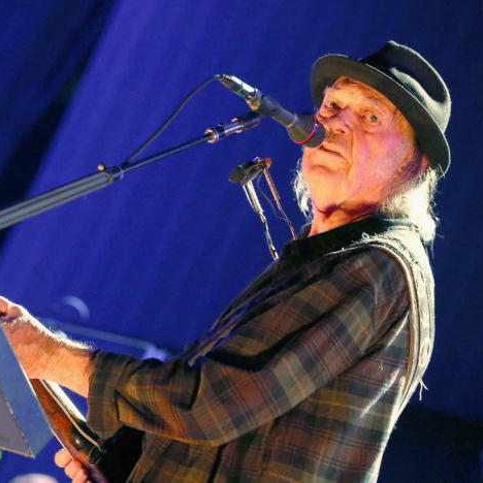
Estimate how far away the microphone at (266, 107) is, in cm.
520.8
